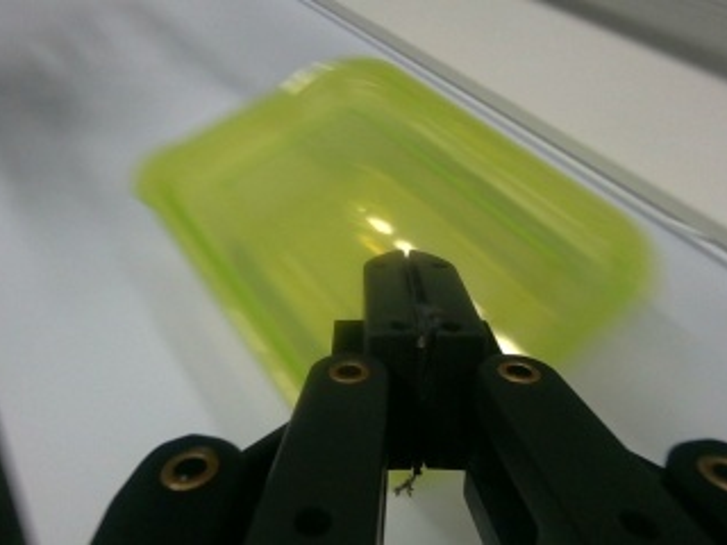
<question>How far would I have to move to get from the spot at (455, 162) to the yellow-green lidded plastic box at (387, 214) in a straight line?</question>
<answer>~4.6 centimeters</answer>
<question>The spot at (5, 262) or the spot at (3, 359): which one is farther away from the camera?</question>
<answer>The spot at (5, 262)</answer>
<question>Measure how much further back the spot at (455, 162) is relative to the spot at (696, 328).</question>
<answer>~6.1 centimeters</answer>
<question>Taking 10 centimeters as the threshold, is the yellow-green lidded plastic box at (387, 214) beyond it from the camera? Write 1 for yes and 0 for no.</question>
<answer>1</answer>
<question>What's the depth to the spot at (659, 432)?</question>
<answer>~16.0 centimeters</answer>
